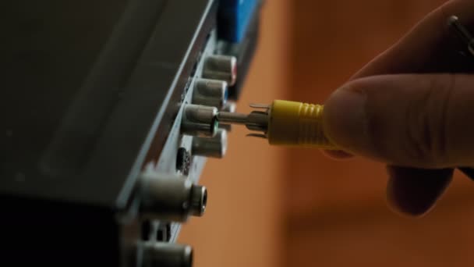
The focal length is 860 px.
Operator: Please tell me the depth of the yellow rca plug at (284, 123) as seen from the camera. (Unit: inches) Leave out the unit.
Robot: 8.3
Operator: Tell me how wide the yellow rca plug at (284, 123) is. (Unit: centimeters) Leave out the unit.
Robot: 1.0
